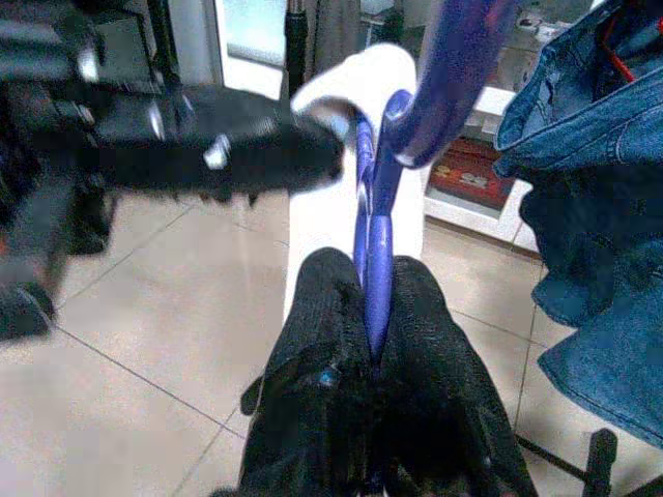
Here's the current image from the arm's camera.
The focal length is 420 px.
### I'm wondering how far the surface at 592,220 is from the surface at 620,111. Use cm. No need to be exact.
Approximately 15 cm

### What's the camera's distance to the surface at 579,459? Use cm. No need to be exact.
Approximately 84 cm

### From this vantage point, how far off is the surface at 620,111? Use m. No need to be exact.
Approximately 0.29 m

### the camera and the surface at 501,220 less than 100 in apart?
Yes

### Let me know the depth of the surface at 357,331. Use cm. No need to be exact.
Approximately 7 cm

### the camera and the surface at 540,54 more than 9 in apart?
Yes

